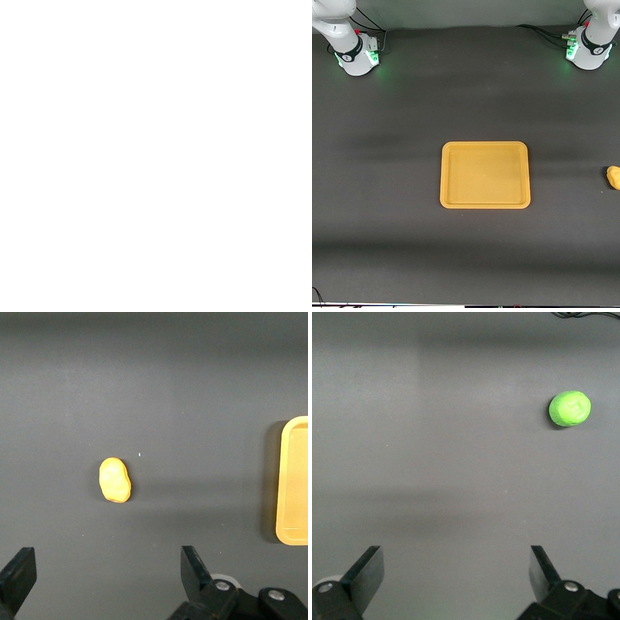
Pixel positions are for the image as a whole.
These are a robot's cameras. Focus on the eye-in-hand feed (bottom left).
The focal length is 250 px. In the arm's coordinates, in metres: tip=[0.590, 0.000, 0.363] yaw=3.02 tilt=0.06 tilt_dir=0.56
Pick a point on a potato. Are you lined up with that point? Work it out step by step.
Potato: at (115, 480)
Going straight down, the gripper lands at: (127, 479)
Gap right in the picture: about -0.022 m
Gap up in the picture: about 0.000 m
Picture right, in the arm's axes = (cos(yaw), sin(yaw)) = (cos(3.02), sin(3.02)) = (-0.993, 0.121)
Picture up, in the arm's axes = (-sin(yaw), cos(yaw)) = (-0.121, -0.993)
Move = gap right * picture right + gap up * picture up = -0.022 * (-0.993, 0.121) + 0.000 * (-0.121, -0.993) = (0.022, -0.003) m
New position = tip + move = (0.590, 0.000) + (0.022, -0.003) = (0.612, -0.003) m
Length of the move = sqrt(0.022^2 + (-0.003)^2) = 0.022 m
Lined up (within 0.02 m)? 0.022 >= 0.02, so no
